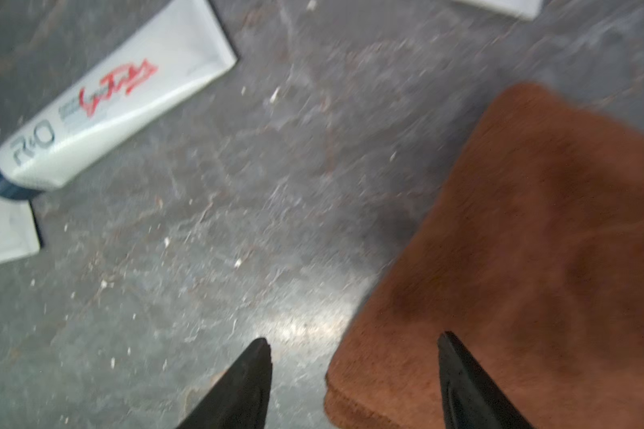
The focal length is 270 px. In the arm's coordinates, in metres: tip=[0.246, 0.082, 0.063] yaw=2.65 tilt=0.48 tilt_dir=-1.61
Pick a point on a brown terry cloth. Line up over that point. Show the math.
Brown terry cloth: pixel (572, 257)
Spot straight below the gripper: (374, 310)
Offset right in the image ~ 0.088 m
Offset up in the image ~ 0.030 m
Image right, in the arm's axes = (cos(yaw), sin(yaw)) = (cos(2.65), sin(2.65)) = (-0.882, 0.472)
Image up, in the arm's axes = (-sin(yaw), cos(yaw)) = (-0.472, -0.882)
Move = offset right * image right + offset up * image up = 0.088 * (-0.882, 0.472) + 0.030 * (-0.472, -0.882) = (-0.092, 0.015) m
Target = tip + move = (0.246, 0.082) + (-0.092, 0.015) = (0.154, 0.097) m
Length of the move = sqrt((-0.092)**2 + 0.015**2) = 0.093 m
Lined up already (within 0.02 m)? 0.093 >= 0.02, so no
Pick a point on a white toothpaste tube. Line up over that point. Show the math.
White toothpaste tube: pixel (177, 54)
Spot straight below the gripper: (374, 310)
Offset right in the image ~ -0.114 m
Offset up in the image ~ 0.131 m
Image right, in the arm's axes = (cos(yaw), sin(yaw)) = (cos(2.65), sin(2.65)) = (-0.882, 0.472)
Image up, in the arm's axes = (-sin(yaw), cos(yaw)) = (-0.472, -0.882)
Move = offset right * image right + offset up * image up = -0.114 * (-0.882, 0.472) + 0.131 * (-0.472, -0.882) = (0.039, -0.169) m
Target = tip + move = (0.246, 0.082) + (0.039, -0.169) = (0.285, -0.087) m
Length of the move = sqrt(0.039**2 + (-0.169)**2) = 0.173 m
Lined up already (within 0.02 m)? 0.173 >= 0.02, so no
